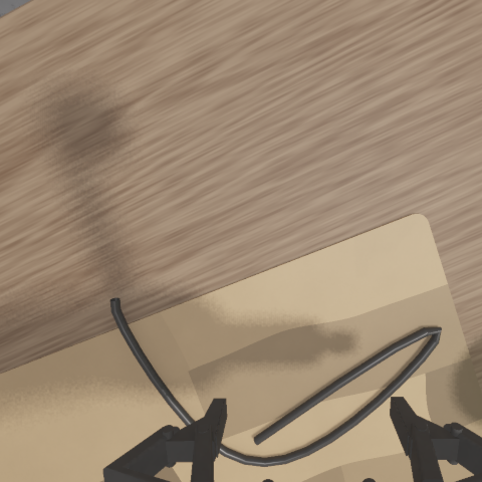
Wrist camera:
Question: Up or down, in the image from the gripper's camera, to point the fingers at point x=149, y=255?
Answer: Up

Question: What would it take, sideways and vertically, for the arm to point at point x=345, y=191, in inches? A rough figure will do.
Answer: Right 1 inch, up 4 inches

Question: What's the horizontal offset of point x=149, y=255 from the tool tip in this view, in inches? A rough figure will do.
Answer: Left 4 inches

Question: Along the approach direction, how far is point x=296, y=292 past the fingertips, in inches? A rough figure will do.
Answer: 2 inches

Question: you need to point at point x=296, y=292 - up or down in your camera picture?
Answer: Up

